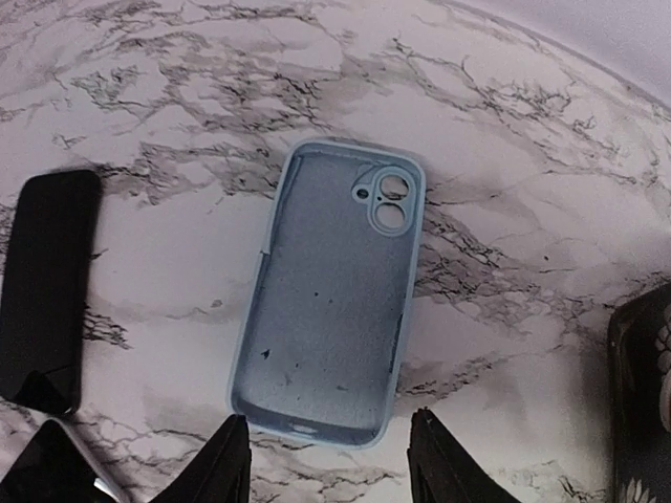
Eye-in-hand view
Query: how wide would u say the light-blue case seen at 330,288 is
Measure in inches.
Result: 3.0 inches
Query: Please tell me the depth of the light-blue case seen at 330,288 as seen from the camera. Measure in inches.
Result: 7.1 inches
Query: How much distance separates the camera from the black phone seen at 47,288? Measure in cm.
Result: 16.6 centimetres
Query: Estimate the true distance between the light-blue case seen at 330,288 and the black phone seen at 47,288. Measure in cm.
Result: 16.5 centimetres
